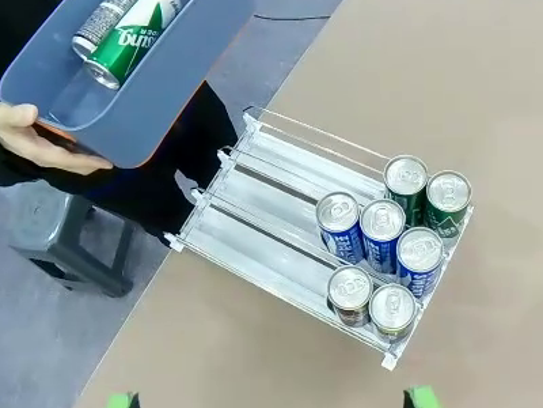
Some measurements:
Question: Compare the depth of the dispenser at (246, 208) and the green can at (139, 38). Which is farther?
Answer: The dispenser

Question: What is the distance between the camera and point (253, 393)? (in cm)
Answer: 62.7 cm

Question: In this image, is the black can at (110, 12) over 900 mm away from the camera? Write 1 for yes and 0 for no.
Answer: 0

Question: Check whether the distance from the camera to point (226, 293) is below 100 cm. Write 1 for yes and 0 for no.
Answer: 1

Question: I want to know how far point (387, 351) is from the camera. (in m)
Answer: 0.595 m

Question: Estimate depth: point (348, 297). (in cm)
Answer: 52.7 cm

